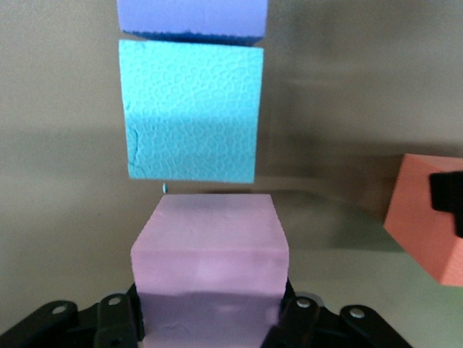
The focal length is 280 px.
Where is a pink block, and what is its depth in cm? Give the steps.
Location: (211, 253)
Edges: (133, 271), (286, 271)
Size in the image = 286 − 133 = 153 px
Physical size ≈ 6.1 cm
Distance from the camera = focal length × physical size / size in the image = 280 × 6.1 / 153 = 11.2 cm
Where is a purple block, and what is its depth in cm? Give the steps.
Location: (218, 21)
Edges: (119, 22), (265, 22)
Size in the image = 265 − 119 = 146 px
Physical size ≈ 5.8 cm
Distance from the camera = focal length × physical size / size in the image = 280 × 5.8 / 146 = 11.1 cm
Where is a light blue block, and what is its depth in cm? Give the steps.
Location: (192, 94)
Edges: (185, 180), (191, 43)
Size in the image = √((191 − 185)² + (180 − 43)²) = 137 px
Physical size ≈ 5.8 cm
Distance from the camera = focal length × physical size / size in the image = 280 × 5.8 / 137 = 11.9 cm
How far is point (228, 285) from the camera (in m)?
0.114
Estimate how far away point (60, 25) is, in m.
0.158
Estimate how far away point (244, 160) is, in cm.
12.9
